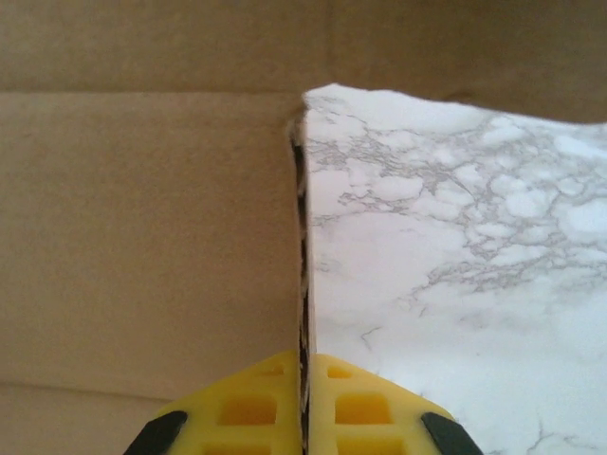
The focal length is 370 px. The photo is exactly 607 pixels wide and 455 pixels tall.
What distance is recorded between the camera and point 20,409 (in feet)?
0.54

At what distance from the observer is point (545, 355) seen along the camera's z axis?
223 millimetres

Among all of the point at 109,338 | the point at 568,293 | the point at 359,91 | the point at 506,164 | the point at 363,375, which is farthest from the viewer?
the point at 359,91

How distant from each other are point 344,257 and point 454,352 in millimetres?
93

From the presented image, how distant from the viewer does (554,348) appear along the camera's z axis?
225 millimetres

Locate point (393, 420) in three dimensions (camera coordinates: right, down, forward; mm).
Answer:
(15, 32, 63)

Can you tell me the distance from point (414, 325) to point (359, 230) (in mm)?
78

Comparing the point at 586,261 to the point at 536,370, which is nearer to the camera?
the point at 536,370

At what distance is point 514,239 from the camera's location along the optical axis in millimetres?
262

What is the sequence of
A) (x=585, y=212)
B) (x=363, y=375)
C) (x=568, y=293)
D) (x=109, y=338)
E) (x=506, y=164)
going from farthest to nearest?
(x=506, y=164) > (x=585, y=212) > (x=568, y=293) > (x=109, y=338) > (x=363, y=375)

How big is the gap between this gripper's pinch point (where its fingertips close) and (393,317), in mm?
163

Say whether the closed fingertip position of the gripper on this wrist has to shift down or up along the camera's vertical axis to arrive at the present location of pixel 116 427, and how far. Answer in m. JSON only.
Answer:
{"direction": "down", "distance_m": 0.045}

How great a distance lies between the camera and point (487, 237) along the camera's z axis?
0.27 metres

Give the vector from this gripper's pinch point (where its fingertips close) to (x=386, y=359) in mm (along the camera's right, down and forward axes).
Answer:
(51, 44, 138)

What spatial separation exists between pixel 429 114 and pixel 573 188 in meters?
0.13

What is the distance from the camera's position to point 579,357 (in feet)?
0.72

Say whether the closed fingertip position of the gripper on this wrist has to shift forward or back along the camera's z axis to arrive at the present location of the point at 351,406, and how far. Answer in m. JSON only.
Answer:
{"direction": "back", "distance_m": 0.022}

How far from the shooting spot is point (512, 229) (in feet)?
0.87

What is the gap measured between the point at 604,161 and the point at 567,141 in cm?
3.0

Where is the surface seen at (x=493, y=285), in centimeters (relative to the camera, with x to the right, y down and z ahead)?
(12.7, 3.7, 24.7)

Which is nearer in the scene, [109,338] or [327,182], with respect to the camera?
[109,338]

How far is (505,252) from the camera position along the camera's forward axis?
258 mm

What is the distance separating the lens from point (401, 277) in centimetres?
25.7

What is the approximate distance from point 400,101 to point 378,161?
0.07 metres

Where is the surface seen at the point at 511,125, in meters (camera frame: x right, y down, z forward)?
(0.176, -0.089, 0.312)

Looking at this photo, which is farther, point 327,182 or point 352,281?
point 327,182

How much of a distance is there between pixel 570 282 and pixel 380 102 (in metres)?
0.21
